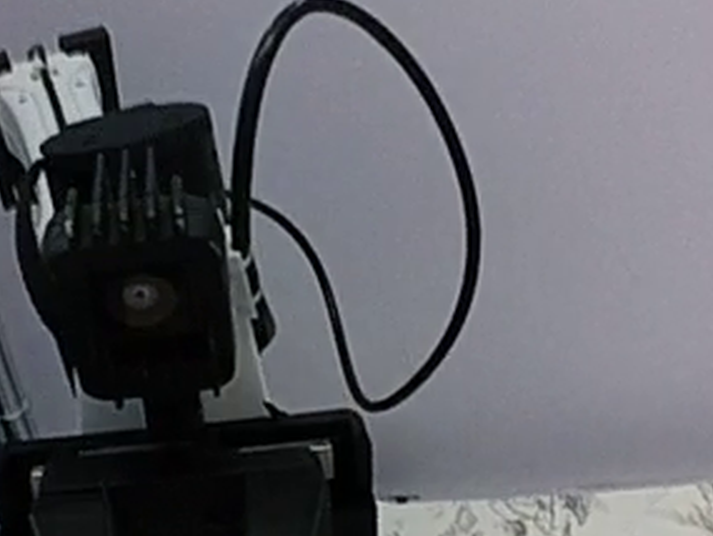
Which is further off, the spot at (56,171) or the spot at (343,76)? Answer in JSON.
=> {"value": "spot at (343,76)"}
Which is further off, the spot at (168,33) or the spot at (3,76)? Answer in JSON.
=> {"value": "spot at (168,33)"}
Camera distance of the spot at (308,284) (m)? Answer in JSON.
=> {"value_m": 0.723}
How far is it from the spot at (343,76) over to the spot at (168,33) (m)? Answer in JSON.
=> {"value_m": 0.143}
